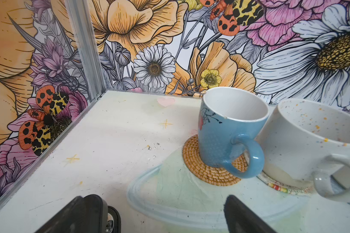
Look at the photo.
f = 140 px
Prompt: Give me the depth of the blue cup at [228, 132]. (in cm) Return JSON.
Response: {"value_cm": 17.4}

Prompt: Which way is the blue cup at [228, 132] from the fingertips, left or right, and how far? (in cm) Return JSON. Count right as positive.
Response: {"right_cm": 9.0}

